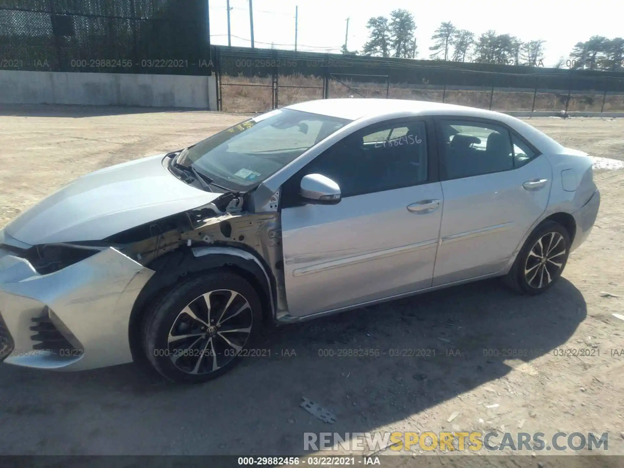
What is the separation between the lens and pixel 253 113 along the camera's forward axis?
1895 centimetres

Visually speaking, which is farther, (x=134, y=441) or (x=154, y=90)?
(x=154, y=90)

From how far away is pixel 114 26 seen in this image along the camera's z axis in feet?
58.6

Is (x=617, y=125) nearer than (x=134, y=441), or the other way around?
(x=134, y=441)

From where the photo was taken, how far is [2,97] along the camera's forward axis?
56.0ft

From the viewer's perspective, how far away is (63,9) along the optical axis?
56.0 ft

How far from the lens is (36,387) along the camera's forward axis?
9.64 feet

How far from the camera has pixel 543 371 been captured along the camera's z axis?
330 centimetres

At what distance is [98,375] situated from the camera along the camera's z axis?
3.08 m

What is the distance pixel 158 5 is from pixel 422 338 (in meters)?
18.3

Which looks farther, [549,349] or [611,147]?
[611,147]

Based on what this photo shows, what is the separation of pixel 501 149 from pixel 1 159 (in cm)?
812

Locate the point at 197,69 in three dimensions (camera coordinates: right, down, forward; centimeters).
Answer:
(-453, -654, 1897)

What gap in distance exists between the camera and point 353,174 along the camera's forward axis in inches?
129

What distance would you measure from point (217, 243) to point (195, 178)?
762mm

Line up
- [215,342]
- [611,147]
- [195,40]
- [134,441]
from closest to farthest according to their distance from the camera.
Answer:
[134,441], [215,342], [611,147], [195,40]

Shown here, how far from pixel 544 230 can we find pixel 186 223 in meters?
3.02

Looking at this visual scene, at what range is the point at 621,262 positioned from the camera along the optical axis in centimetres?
511

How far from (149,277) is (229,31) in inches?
1748

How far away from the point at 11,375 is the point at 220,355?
1.32m

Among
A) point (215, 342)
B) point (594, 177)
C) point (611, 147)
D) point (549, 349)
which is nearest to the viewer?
point (215, 342)

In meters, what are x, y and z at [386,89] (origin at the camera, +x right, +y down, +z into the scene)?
(4.33, -8.36, 27.77)

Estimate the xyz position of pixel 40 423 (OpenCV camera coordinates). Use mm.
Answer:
(-1504, 1049, 2646)
